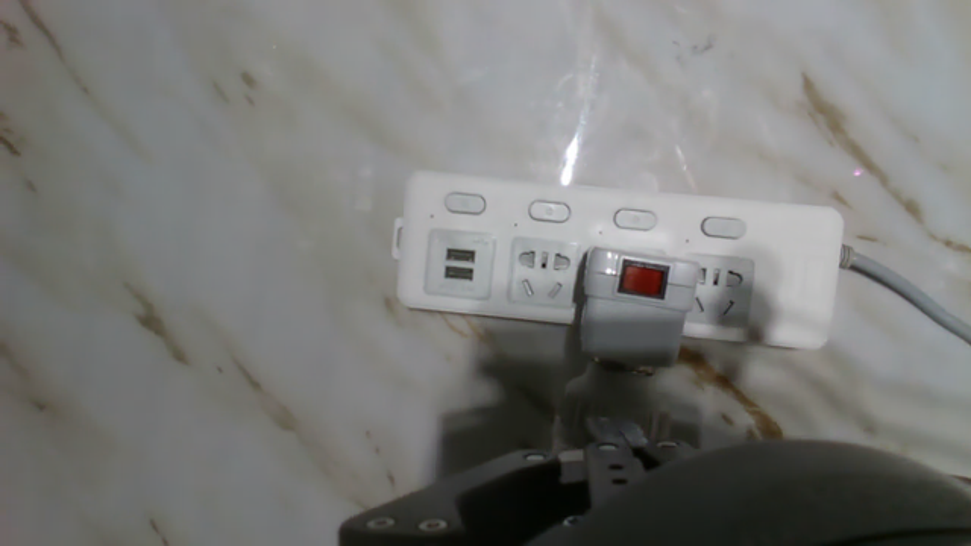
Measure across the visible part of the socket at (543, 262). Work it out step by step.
Actual size ≈ 3.1 cm
Opposite edges: (540, 303), (546, 240)
Size in pixels = sqrt((546 - 540)^2 + (303 - 240)^2) = 63 px
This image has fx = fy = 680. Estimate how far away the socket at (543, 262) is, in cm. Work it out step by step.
Depth = focal length * actual size / size in pixels = 680 * 3.1 / 63 = 33.5 cm
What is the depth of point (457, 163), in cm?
36.5
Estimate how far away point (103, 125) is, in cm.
37.4
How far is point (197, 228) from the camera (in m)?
0.37
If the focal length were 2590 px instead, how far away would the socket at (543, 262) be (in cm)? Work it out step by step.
Depth = focal length * actual size / size in pixels = 2590 * 3.1 / 63 = 127.4 cm
